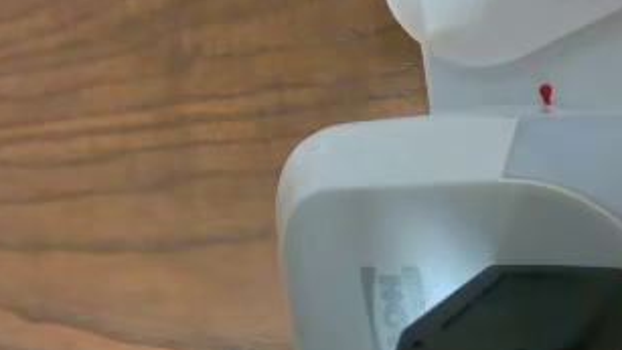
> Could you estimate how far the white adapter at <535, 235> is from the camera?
6.8 cm.
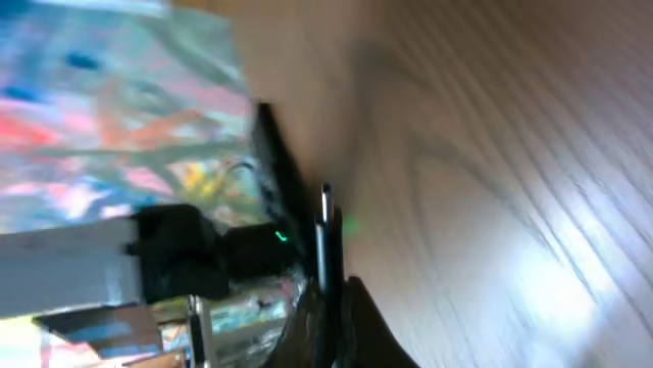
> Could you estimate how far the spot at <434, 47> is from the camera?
18.8 cm.
